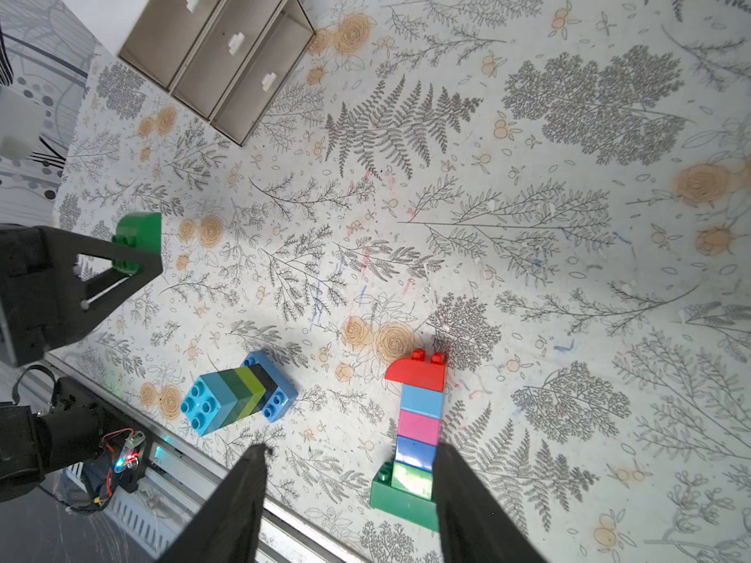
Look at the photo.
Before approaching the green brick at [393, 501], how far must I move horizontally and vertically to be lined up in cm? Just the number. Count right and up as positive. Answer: 3.4, -17.1
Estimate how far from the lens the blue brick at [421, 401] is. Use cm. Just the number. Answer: 25.1
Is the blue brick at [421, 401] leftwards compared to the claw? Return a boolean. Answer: false
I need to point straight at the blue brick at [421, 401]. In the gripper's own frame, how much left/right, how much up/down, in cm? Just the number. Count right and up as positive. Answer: 5.5, -10.4
